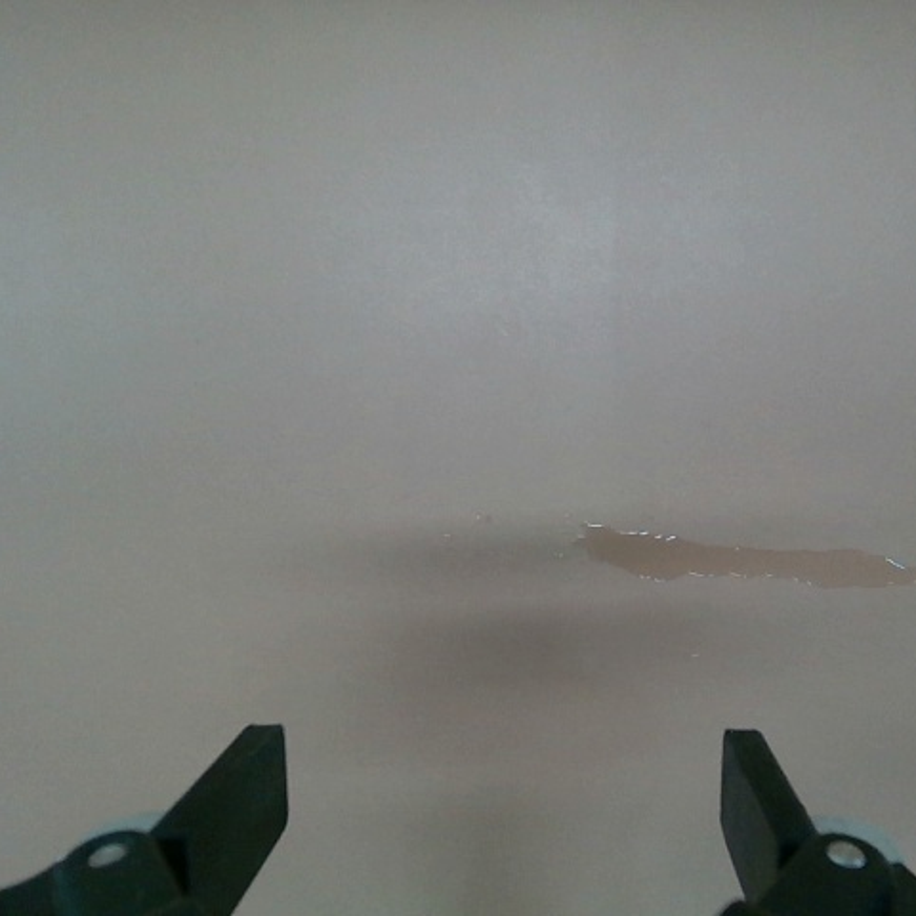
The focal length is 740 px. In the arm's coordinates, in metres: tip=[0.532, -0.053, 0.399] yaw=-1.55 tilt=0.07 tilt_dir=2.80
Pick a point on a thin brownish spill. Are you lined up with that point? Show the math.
Thin brownish spill: at (659, 558)
Spot straight below the gripper: (554, 463)
Gap right in the picture ≈ 0.079 m
Gap up in the picture ≈ -0.076 m
Picture right, in the arm's axes = (cos(yaw), sin(yaw)) = (cos(-1.55), sin(-1.55)) = (0.021, -1.000)
Picture up, in the arm's axes = (-sin(yaw), cos(yaw)) = (1.000, 0.021)
Move = gap right × picture right + gap up × picture up = 0.079 × (0.021, -1.000) + (-0.076) × (1.000, 0.021) = (-0.074, -0.081) m
Target = tip + move = (0.532, -0.053) + (-0.074, -0.081) = (0.458, -0.134) m
Length of the move = √((-0.074)² + (-0.081)²) = 0.110 m
Lined up (within 0.02 m)? 0.110 ≥ 0.02, so no
